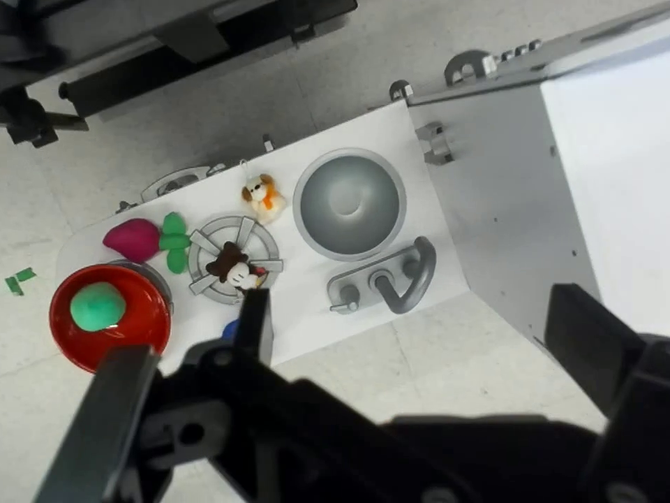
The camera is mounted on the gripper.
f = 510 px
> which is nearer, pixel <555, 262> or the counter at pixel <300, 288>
pixel <555, 262>
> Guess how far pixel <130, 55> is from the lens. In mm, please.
It's roughly 1020 mm from the lens.
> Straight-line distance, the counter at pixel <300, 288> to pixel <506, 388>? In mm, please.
About 957 mm apart.
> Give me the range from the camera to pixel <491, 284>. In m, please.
Maybe 0.67 m.
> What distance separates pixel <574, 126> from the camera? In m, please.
The camera is 0.36 m from pixel <574, 126>.
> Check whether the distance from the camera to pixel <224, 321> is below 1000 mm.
Yes
